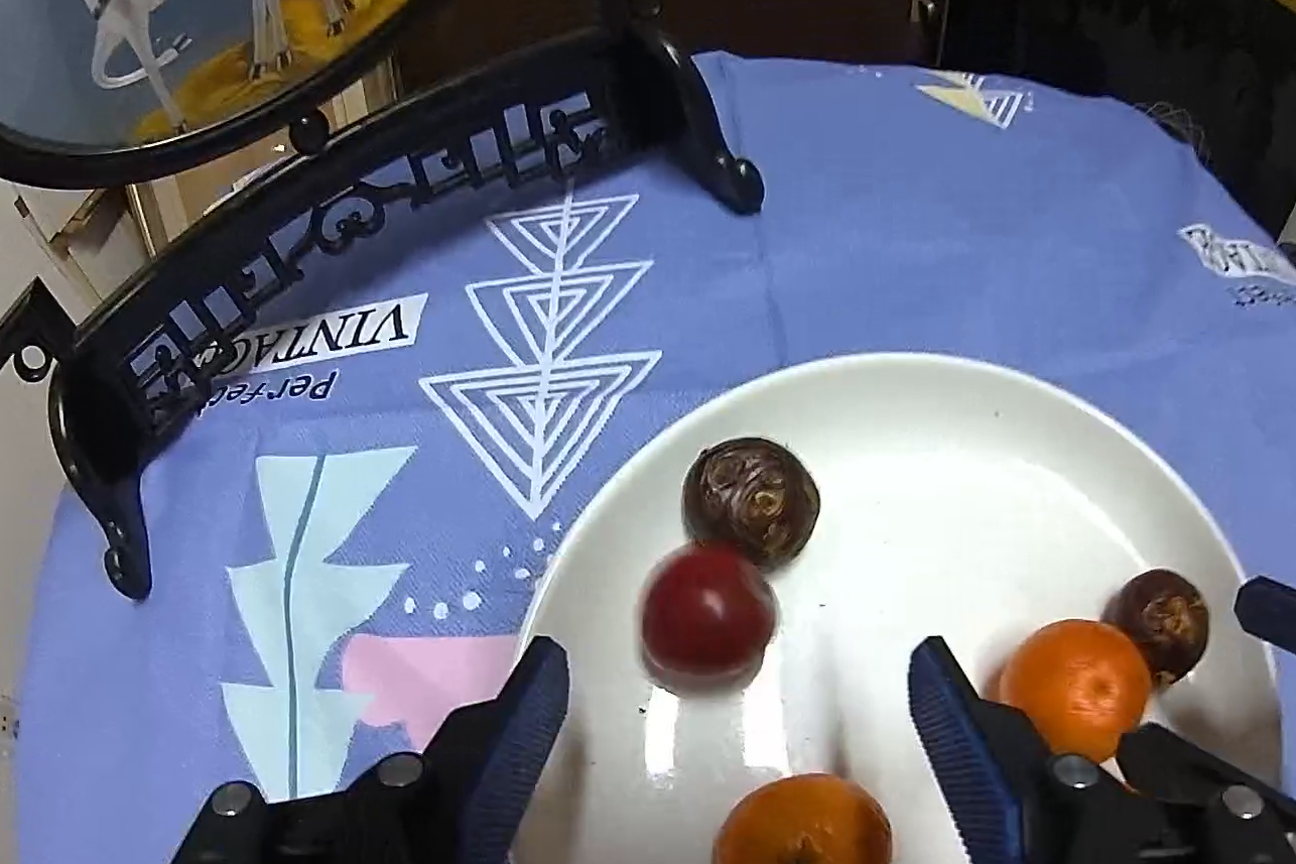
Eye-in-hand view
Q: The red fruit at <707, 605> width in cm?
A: 3.6 centimetres
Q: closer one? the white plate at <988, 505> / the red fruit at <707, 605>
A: the red fruit
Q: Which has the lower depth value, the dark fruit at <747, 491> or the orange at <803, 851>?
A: the orange
